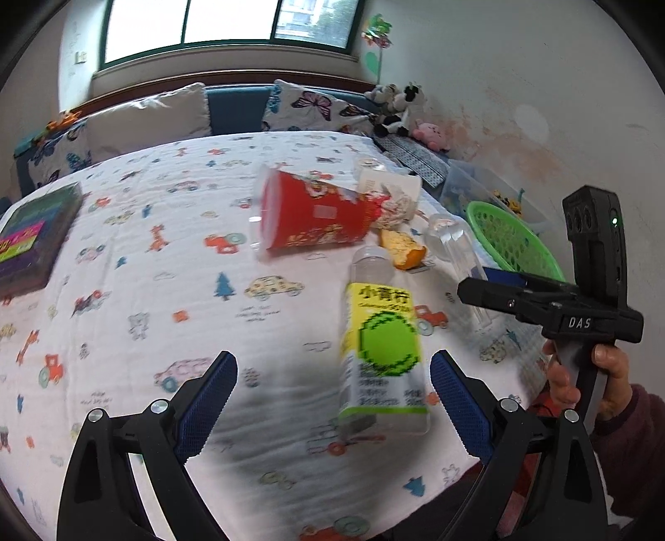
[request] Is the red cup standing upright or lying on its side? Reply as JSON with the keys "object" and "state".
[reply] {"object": "red cup", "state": "lying on its side"}
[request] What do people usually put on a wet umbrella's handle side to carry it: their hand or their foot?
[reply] Their hand
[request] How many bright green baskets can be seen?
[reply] One
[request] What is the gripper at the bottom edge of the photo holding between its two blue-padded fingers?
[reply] Nothing yet
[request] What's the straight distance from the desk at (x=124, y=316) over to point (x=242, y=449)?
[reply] About 155 millimetres
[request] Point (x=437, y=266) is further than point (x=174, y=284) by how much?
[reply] About 89 millimetres
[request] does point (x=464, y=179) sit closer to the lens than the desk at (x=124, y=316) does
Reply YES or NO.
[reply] NO
